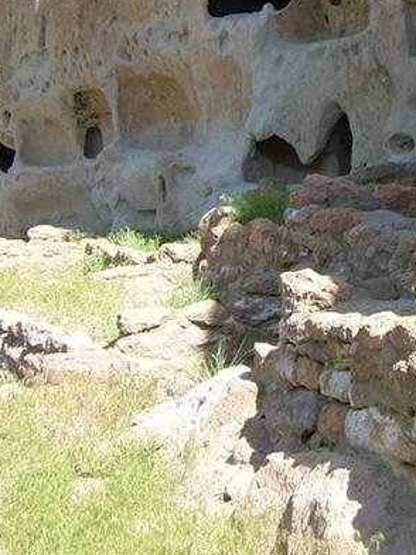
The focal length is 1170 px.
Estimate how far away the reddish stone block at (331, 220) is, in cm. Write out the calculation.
Opposite edges: (308, 218), (359, 220)
Physical size ≈ 33.7 cm
Size in the image = √((359 - 308)² + (220 - 218)²) = 51 px
Depth = focal length · physical size / size in the image = 1170 · 33.7 / 51 = 773.1 cm
